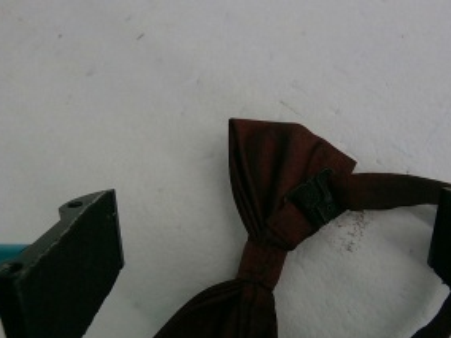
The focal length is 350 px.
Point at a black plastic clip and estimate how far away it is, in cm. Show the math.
Position in the image: (308, 195)
Edges: (307, 182), (331, 217)
Apparent span = √((331 - 307)² + (217 - 182)²) = 42 px
Real span ≈ 1.8 cm
Distance = focal length · real span / apparent span = 350 · 1.8 / 42 = 15.0 cm
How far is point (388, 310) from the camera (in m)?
0.136
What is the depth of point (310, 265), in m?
0.142
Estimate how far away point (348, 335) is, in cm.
13.4
